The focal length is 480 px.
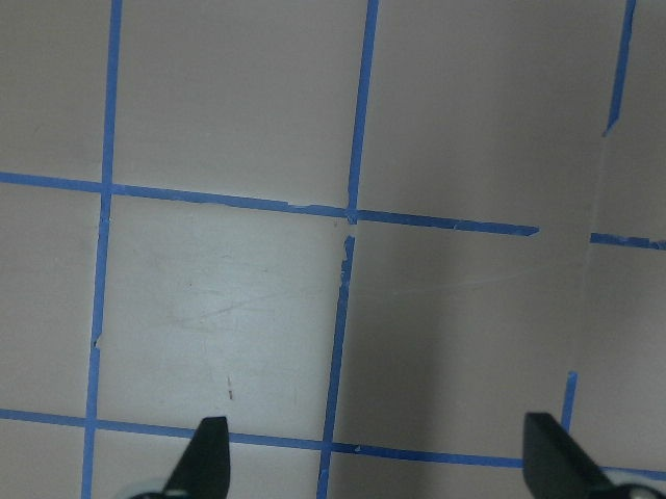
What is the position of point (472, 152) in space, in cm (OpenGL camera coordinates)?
(13.2, 9.6, -46.4)

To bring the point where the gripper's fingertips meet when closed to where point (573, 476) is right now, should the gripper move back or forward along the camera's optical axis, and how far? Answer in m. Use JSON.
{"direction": "back", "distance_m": 0.047}

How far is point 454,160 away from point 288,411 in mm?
298

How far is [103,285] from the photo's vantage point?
18.69 inches

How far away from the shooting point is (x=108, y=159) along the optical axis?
0.463 m

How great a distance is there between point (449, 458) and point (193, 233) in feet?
1.129

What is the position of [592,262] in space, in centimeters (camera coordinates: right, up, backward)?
(25.3, -1.1, -47.6)

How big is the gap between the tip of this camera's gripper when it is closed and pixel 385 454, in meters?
0.367

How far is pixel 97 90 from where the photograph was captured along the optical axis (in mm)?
457

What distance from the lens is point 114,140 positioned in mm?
461

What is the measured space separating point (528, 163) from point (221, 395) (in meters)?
0.379

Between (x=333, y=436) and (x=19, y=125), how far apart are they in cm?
43.2

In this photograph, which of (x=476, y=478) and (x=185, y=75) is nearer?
(x=185, y=75)

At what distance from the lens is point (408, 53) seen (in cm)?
45.6

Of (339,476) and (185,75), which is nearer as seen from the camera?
(185,75)

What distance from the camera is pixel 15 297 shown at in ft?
1.558

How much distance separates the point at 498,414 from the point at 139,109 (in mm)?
464

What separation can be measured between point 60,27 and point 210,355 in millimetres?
343

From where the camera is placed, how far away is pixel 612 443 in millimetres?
494

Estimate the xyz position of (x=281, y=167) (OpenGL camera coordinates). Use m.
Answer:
(-0.052, 0.081, -0.465)

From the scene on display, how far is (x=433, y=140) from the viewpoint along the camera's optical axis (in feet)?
1.520

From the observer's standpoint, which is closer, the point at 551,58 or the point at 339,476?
the point at 551,58

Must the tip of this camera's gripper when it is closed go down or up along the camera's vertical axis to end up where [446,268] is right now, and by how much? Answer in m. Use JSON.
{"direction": "up", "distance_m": 0.040}

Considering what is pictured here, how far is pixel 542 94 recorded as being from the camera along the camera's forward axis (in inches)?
18.11

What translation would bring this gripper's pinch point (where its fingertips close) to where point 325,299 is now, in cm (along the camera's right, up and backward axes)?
(-2.3, 0.9, -31.7)
